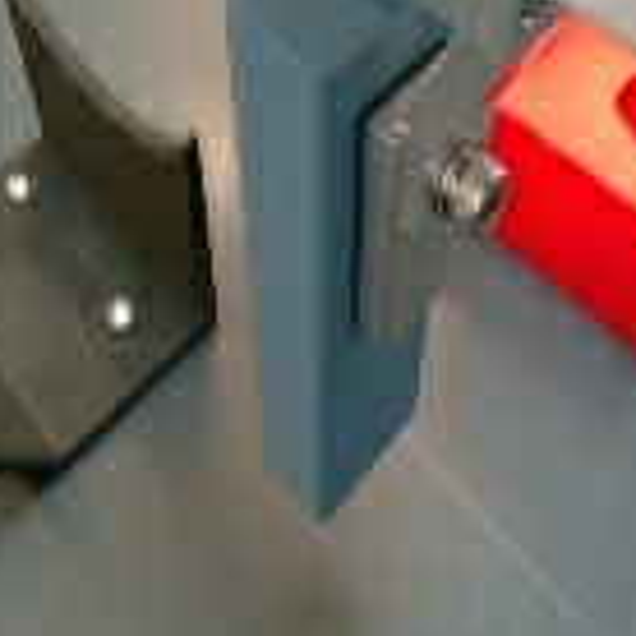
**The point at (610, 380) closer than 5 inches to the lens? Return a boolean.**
False

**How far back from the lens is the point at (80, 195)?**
32.6 centimetres

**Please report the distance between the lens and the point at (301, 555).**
25.2 centimetres

